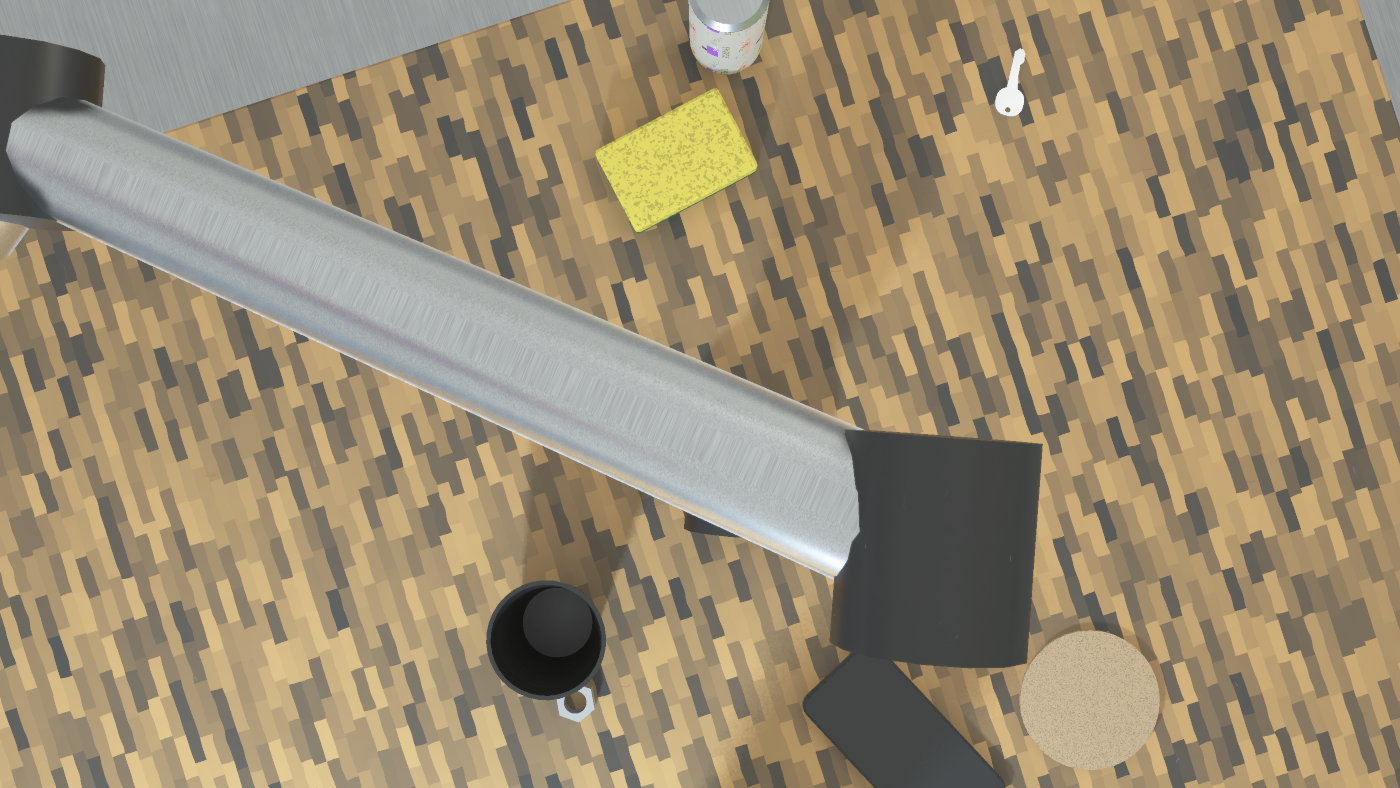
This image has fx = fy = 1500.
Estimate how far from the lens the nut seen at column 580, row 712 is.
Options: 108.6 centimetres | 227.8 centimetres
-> 108.6 centimetres
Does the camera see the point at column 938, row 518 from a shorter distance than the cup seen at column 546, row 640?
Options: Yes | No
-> Yes
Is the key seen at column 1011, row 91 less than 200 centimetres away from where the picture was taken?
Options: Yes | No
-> Yes
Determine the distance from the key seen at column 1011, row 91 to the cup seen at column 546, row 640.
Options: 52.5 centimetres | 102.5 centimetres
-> 52.5 centimetres
